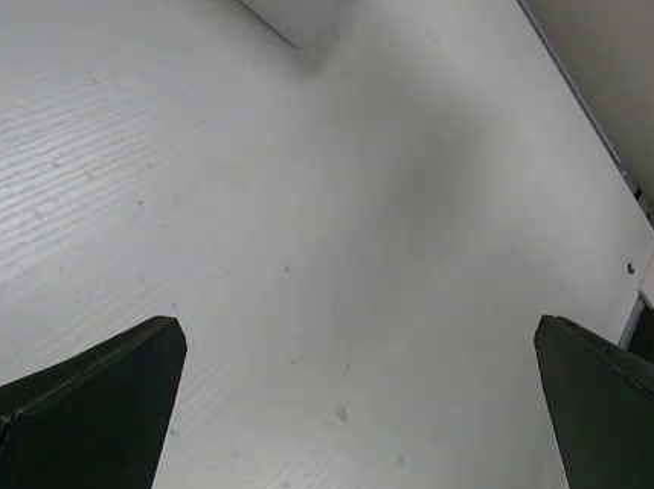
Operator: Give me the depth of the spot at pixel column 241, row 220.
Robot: 32.1 centimeters.
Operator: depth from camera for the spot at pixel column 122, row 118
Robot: 30.1 centimeters.
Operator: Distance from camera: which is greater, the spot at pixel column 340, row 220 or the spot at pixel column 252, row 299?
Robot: The spot at pixel column 340, row 220.
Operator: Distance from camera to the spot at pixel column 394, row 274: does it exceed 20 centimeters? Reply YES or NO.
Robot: YES.
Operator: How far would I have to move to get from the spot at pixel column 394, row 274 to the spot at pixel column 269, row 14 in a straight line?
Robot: 17.7 centimeters.
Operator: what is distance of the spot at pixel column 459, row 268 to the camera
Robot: 41.4 centimeters.
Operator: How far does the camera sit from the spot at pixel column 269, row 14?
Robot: 37.2 centimeters.
